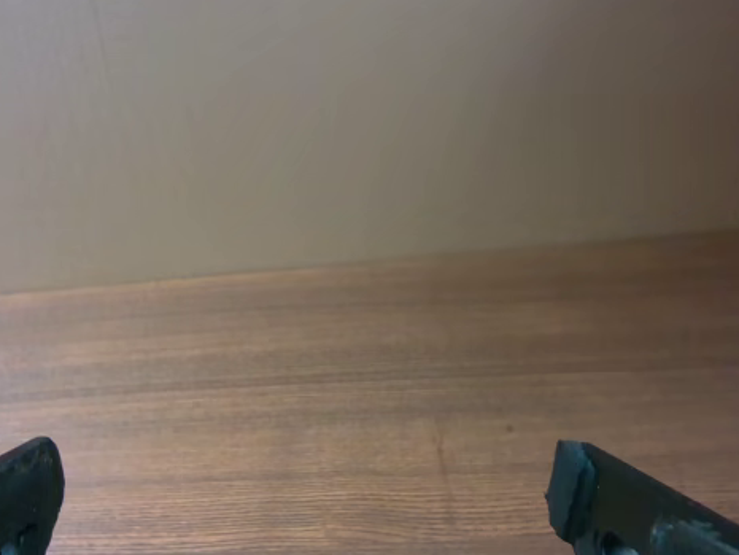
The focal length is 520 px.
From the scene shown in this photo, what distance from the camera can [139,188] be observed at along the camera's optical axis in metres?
0.571

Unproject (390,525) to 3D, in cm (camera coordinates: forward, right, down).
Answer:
(29.8, 1.1, 14.2)

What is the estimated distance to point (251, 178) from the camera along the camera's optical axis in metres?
0.579

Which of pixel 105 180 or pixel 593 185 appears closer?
pixel 105 180

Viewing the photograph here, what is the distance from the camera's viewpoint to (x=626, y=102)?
1.908ft

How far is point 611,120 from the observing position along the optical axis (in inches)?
23.19

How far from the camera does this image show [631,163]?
61.3 centimetres

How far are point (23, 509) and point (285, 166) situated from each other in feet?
1.731

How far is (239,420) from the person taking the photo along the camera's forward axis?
0.383 m

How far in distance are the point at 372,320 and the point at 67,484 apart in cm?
29.0

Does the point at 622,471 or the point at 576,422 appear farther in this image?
the point at 576,422

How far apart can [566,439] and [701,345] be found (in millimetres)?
172

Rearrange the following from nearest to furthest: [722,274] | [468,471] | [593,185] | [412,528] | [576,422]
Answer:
1. [412,528]
2. [468,471]
3. [576,422]
4. [722,274]
5. [593,185]

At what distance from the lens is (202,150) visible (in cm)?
55.9

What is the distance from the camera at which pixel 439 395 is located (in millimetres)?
400

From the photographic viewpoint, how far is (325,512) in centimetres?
30.6

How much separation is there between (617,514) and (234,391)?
36.7 centimetres

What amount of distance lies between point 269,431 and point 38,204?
423 mm

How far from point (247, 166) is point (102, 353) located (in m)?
0.253

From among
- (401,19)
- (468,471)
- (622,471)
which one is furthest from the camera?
(401,19)

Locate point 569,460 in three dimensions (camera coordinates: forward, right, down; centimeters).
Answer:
(9.6, 3.6, 3.3)

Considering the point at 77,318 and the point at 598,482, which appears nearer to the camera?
the point at 598,482

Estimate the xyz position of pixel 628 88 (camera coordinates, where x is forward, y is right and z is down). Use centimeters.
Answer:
(57.5, 27.2, -20.1)
